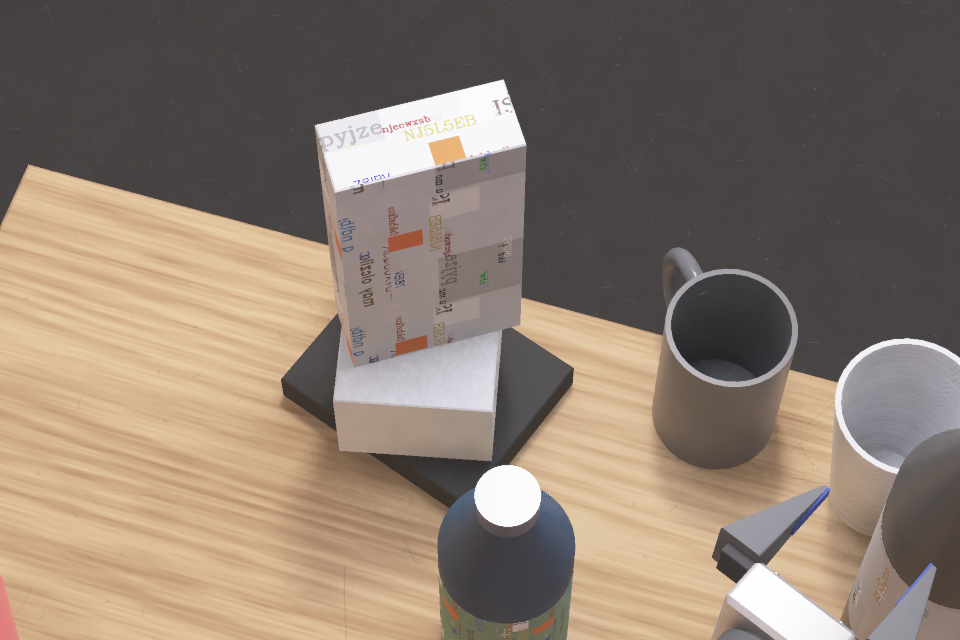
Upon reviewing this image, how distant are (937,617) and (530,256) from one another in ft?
4.40

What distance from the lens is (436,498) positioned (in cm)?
127.4

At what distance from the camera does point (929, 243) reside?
2.42m

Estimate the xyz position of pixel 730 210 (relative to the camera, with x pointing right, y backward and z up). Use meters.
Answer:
(0.259, -2.443, 0.113)

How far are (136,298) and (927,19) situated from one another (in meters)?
1.43

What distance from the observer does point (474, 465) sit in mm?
1262

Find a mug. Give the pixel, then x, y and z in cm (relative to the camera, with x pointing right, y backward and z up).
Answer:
(724,346), at (13.4, -129.5, -1.5)

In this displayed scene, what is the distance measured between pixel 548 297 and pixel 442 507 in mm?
1133

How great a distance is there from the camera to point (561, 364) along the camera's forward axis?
1289mm

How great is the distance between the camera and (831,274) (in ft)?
7.90

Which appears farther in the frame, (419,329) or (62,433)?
(62,433)

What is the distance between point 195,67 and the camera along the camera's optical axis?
252.2 cm

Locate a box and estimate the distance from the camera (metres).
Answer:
(425, 221), 1.103 metres

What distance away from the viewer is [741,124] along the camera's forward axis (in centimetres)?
249.0

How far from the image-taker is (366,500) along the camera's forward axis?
4.187ft

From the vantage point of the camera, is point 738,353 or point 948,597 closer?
point 948,597

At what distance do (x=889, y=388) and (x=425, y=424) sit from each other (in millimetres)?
243

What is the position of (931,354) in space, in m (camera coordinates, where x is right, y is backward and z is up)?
(0.229, -1.200, -0.018)

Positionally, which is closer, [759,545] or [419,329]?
[759,545]
